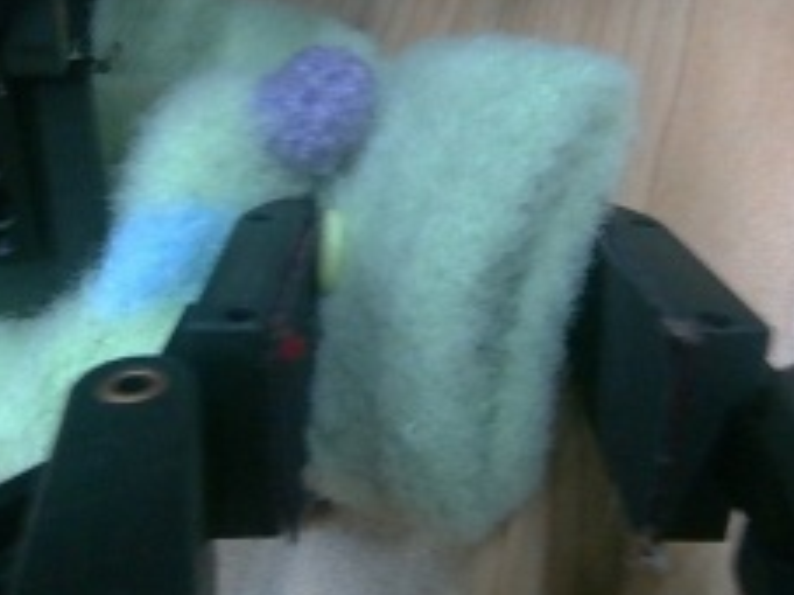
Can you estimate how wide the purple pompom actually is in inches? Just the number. 0.7
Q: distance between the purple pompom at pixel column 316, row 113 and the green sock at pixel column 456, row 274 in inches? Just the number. 1.1
